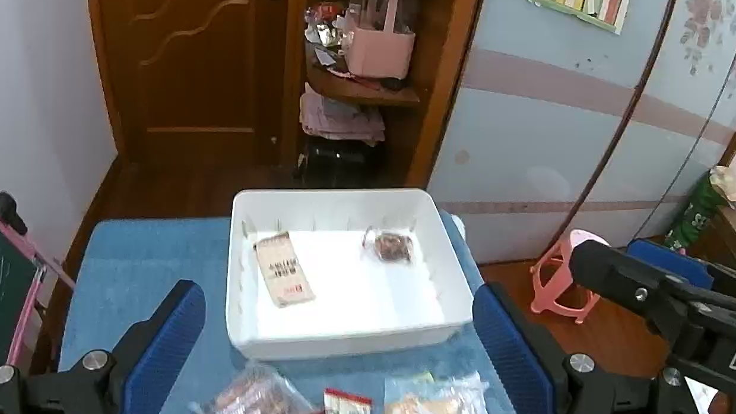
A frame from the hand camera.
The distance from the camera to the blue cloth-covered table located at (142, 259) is 0.518 m.
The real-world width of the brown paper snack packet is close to 0.063 m.
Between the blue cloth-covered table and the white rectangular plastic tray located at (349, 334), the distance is 0.352 m.
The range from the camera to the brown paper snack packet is 0.517 m.
